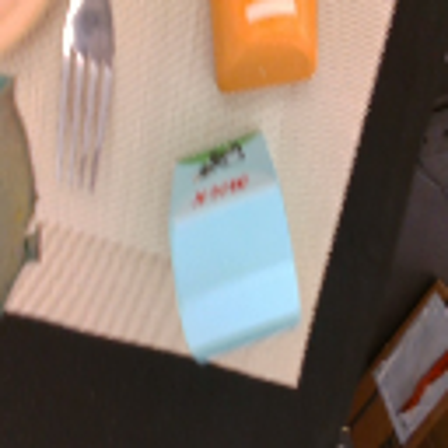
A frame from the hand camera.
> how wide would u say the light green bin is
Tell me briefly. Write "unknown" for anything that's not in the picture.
unknown
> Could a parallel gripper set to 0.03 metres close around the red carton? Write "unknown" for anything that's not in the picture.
unknown
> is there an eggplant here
no
> To pick up the pale blue house-shaped carton, how wide is it across? Tell me briefly. Write "unknown" for anything that's not in the picture.
Close to 0.054 metres.
